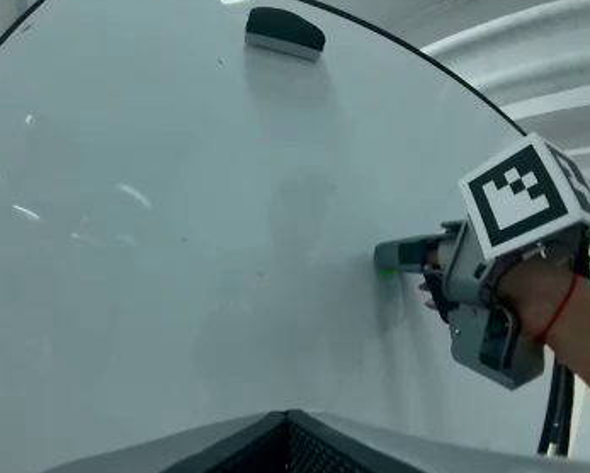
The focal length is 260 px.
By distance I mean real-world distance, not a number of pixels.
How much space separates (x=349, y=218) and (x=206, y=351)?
0.695 feet

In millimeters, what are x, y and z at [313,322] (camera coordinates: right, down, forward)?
(20, 88, 252)

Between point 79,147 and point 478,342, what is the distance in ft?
1.381

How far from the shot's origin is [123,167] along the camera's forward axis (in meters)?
0.238

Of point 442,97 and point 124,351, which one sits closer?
point 124,351

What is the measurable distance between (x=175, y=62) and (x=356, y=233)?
12.74 inches

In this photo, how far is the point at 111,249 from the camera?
21.2 centimetres

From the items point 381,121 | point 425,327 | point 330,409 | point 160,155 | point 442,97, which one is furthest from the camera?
point 442,97

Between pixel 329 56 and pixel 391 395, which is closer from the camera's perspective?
pixel 391 395

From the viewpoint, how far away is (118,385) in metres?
0.178

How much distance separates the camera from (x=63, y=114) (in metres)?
0.232

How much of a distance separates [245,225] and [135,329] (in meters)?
0.148

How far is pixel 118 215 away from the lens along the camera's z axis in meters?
0.223

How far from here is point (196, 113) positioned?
281 millimetres

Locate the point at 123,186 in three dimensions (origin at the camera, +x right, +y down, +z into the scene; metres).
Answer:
(-0.174, -0.057, 0.233)

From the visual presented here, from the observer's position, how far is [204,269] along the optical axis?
235 millimetres

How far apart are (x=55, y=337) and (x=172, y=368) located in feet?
0.397

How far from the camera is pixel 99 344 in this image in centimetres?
18.4

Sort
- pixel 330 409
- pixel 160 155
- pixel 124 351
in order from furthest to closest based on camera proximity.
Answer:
pixel 160 155
pixel 330 409
pixel 124 351

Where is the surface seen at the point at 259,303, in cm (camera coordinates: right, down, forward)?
(-3.5, 6.5, 24.1)

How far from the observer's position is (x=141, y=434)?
0.558 ft

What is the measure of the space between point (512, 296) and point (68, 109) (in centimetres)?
47.5

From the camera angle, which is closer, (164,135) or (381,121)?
(164,135)
